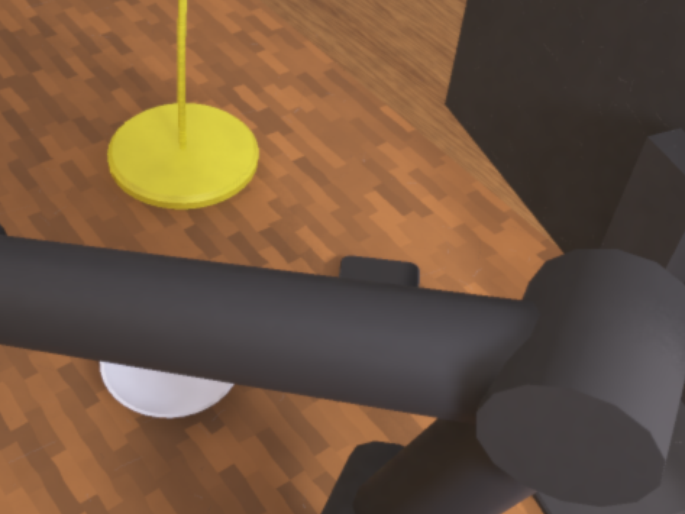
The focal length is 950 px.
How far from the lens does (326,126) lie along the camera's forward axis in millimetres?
1032

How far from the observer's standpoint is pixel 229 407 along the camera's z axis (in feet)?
2.53

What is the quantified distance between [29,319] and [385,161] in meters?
0.62

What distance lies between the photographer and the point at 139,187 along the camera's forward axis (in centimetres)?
91.7

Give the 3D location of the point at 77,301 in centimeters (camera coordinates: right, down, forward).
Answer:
(-11.8, 2.0, 41.2)

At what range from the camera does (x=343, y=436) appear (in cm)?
76.4

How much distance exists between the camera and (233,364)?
0.40 meters

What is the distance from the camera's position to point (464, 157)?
2427 millimetres

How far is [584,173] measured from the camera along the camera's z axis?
72.0 centimetres

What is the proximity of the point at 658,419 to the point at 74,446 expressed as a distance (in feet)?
1.69

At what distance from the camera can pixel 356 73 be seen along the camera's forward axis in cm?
263.4

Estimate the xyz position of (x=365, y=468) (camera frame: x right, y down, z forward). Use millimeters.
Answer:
(13, 120, 535)

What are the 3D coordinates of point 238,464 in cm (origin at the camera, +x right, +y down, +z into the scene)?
(-8.2, 16.4, 73.7)

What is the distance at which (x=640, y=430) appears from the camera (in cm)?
34.0
